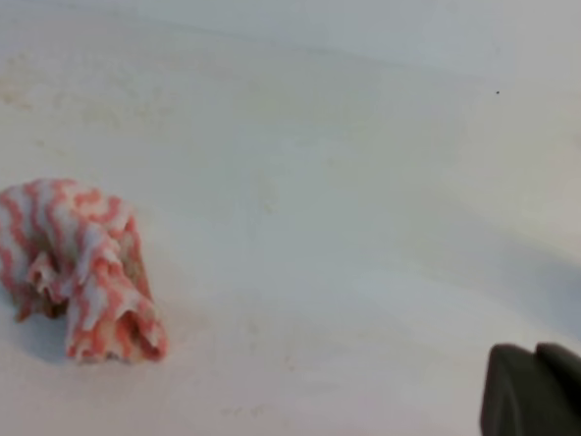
Prompt: From the camera's point of view, is the spot at pixel (419,276) or the rag near (75,269) farther away?
Response: The spot at pixel (419,276)

Prompt: So how far away from us is the spot at pixel (208,312) in this picture?
Response: 304 millimetres

Prompt: How far from the camera would you say the spot at pixel (49,3) is?
Response: 535 millimetres

Prompt: How far from the camera would you say the spot at pixel (73,126) is?
Response: 401 millimetres

Prompt: the camera and the spot at pixel (475,64) less than 1000 millimetres apart? Reply YES or NO.
Response: YES

Prompt: How far from the rag near (75,269) is the spot at pixel (73,126)?
Response: 156 millimetres

Prompt: Has the spot at pixel (398,84) got more than 200 millimetres of space between it and the camera? Reply YES or NO.
Response: YES

Prompt: Estimate, in the real 3D scene, the distance from the spot at pixel (419,276) to the spot at pixel (398,84).
Response: 252 millimetres

